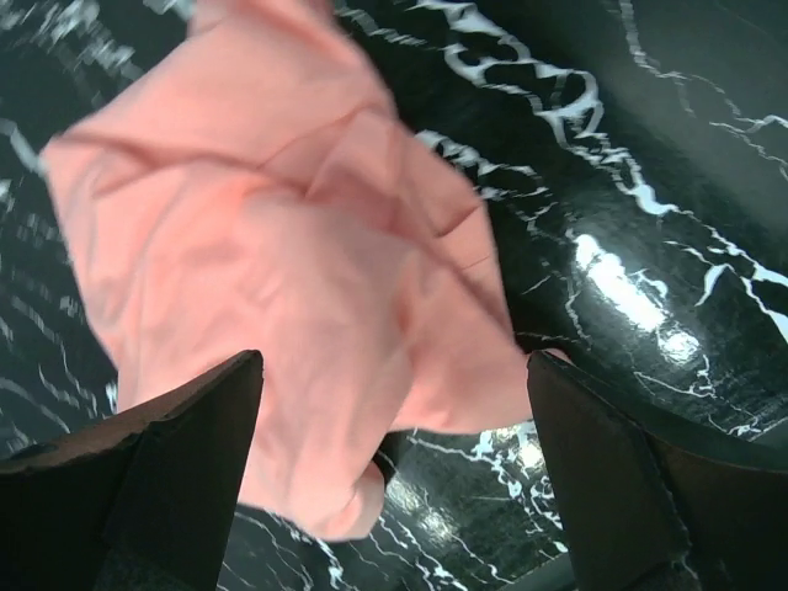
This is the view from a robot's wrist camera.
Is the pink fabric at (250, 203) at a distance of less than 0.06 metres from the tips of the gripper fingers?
no
